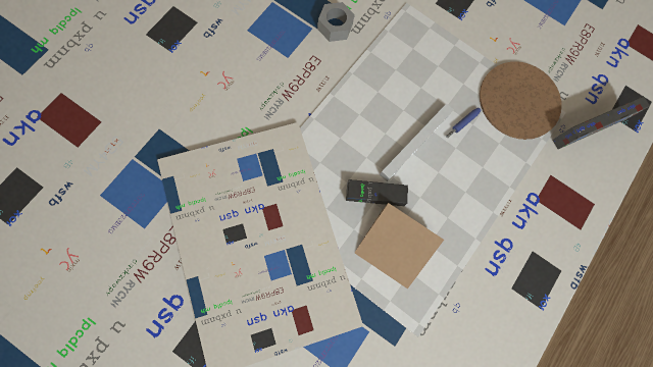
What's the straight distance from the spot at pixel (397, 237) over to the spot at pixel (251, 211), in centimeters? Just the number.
15.7

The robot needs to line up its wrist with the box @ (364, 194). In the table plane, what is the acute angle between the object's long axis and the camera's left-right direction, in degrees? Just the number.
5

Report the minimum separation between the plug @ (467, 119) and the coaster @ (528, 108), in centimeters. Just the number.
0.5

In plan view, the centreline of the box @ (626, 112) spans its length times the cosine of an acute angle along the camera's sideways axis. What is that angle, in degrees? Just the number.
24

